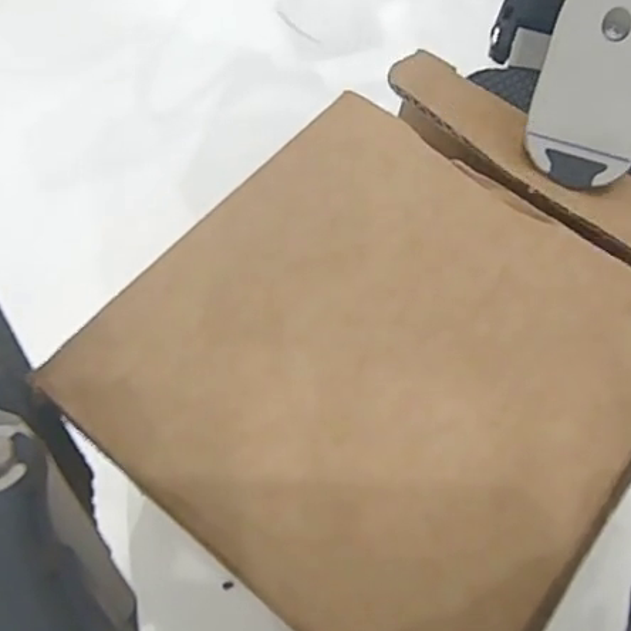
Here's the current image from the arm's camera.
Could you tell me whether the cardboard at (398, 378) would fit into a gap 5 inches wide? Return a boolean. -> true
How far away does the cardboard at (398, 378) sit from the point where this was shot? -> roughly 4.1 inches
